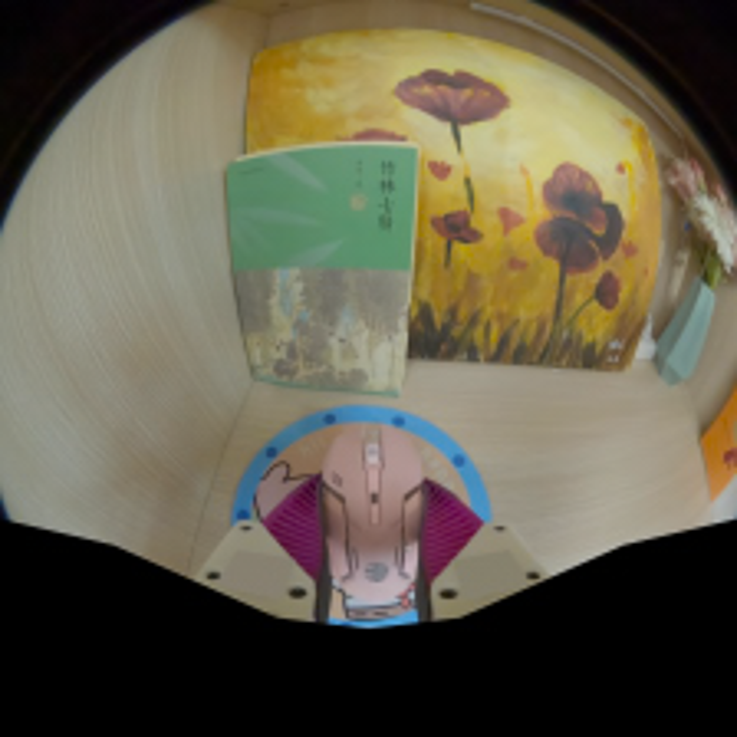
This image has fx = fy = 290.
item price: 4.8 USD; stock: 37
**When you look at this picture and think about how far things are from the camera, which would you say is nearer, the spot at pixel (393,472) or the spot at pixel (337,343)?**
the spot at pixel (393,472)

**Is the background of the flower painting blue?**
No, the painting's background is yellow.

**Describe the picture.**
A gripper holds a pink computer mouse over a round blue-edged mat on a light wooden surface, with a book, a poppy painting and a vase of flowers behind it.

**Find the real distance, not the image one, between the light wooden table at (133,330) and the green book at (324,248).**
0.163 meters

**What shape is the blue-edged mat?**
The blue-edged mat is round.

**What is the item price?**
4.8 USD

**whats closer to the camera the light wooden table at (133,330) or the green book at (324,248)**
the light wooden table

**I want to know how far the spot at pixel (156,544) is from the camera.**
0.133 meters

